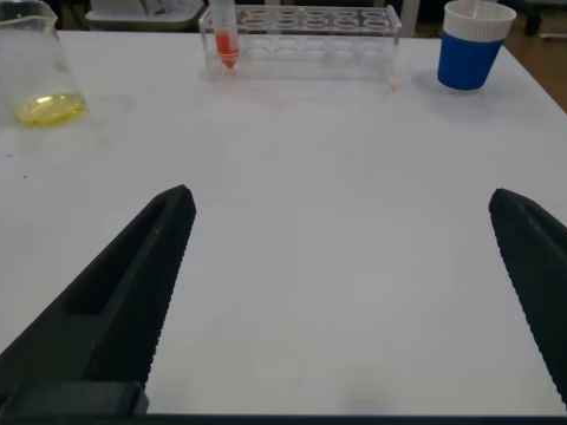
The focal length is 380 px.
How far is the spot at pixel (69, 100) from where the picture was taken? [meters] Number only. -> 0.439
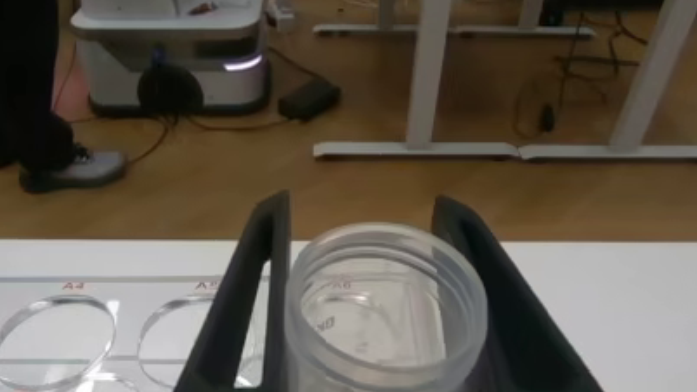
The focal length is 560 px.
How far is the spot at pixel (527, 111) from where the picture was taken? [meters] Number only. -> 1.921
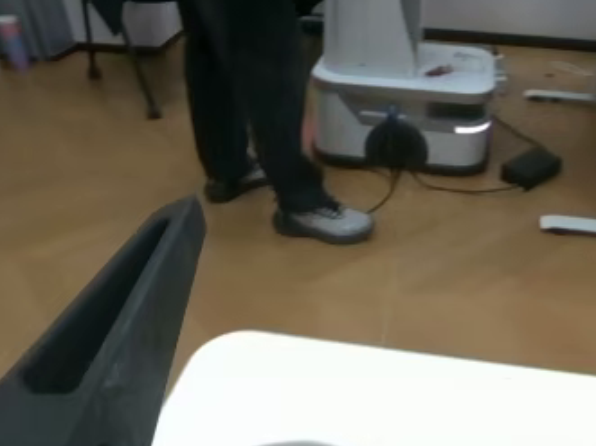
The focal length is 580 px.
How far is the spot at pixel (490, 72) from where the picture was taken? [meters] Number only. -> 1.796
